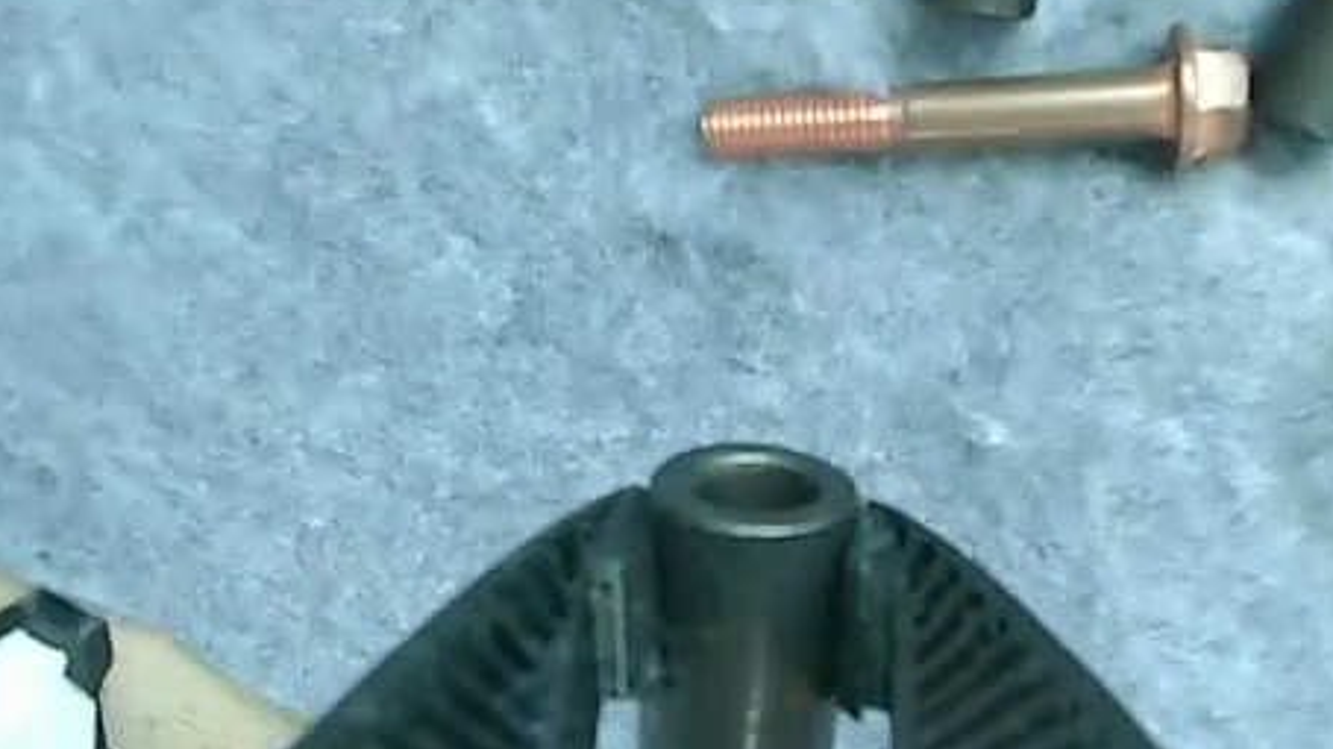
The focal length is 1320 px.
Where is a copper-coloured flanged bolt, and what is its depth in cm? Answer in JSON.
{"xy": [973, 113], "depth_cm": 18.3}
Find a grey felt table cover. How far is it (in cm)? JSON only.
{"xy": [227, 24], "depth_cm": 19.5}
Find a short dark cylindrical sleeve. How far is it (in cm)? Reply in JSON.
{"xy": [741, 729], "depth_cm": 11.7}
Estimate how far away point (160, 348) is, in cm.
21.0
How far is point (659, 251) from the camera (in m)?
0.200
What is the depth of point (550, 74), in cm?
19.4
